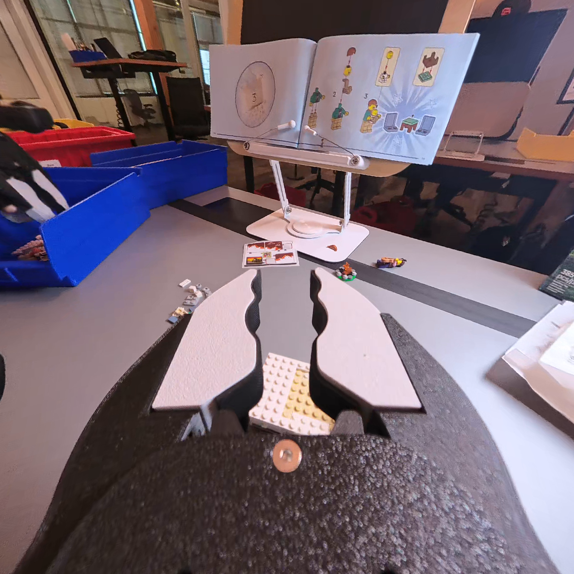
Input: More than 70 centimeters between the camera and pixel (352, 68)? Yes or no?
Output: no
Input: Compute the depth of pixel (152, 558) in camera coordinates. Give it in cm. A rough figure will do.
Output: Pixel (152, 558) appears at a camera distance of 4 centimeters.
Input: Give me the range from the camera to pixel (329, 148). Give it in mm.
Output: From the viewpoint of this photo, pixel (329, 148) is 346 millimeters away.
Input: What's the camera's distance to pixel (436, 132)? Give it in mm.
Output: Measured from the camera, pixel (436, 132) is 294 millimeters away.
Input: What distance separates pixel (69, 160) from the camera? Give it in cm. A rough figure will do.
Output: Pixel (69, 160) has a depth from the camera of 64 centimeters.
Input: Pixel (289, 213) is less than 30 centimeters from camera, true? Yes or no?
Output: no
